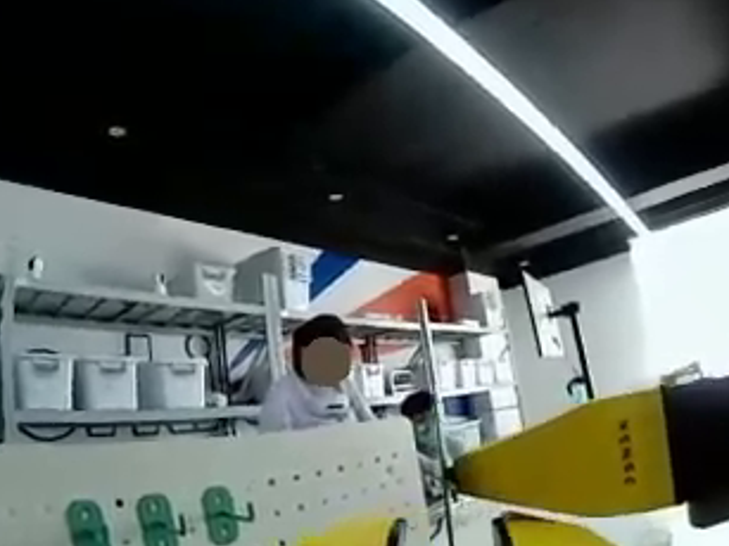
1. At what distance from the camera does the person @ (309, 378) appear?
The person @ (309, 378) is at a depth of 1.80 meters.
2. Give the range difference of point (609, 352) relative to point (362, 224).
Relative to point (362, 224), point (609, 352) is further back by 0.90 meters.
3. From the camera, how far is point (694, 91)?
Point (694, 91) is at a depth of 3.05 meters.
